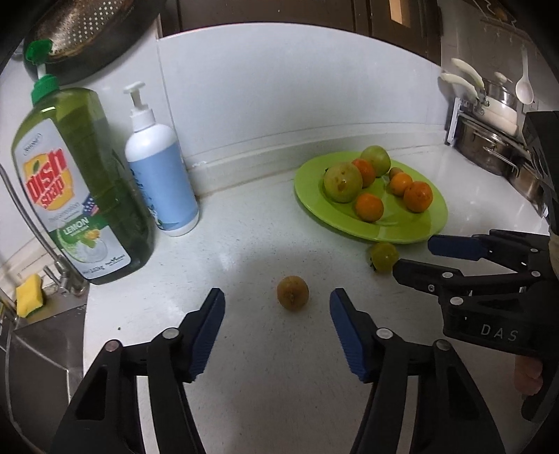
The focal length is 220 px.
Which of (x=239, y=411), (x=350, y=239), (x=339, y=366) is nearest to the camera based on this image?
(x=239, y=411)

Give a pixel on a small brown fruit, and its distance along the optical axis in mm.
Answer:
(292, 292), 160 mm

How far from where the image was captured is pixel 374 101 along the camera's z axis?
0.330 meters

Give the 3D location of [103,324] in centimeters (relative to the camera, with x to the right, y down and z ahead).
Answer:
(-18.7, 9.4, 16.0)

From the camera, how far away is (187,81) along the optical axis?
20.6 centimetres

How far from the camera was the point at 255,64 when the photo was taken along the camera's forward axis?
0.735 feet

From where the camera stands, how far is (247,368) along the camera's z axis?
13.9 cm

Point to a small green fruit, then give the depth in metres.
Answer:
(384, 256), 0.177 metres

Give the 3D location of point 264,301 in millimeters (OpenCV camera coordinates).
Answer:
(-11, 56, 182)

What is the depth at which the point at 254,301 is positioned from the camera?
0.182 meters

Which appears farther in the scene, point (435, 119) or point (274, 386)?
point (435, 119)

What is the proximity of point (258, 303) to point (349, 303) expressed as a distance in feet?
0.338

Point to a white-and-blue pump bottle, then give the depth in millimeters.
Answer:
(159, 174), 189 millimeters

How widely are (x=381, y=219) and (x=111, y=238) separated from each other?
0.302 m

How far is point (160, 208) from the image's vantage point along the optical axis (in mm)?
214

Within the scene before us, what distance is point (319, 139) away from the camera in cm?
33.4

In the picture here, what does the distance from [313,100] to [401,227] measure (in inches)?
9.44

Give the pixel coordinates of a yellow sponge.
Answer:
[29,295]

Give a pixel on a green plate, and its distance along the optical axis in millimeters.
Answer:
[412, 229], 209 millimeters

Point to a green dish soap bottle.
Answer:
[75, 195]

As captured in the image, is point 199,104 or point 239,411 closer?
point 239,411

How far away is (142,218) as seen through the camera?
22.2 cm

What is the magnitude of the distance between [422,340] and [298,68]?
0.370m
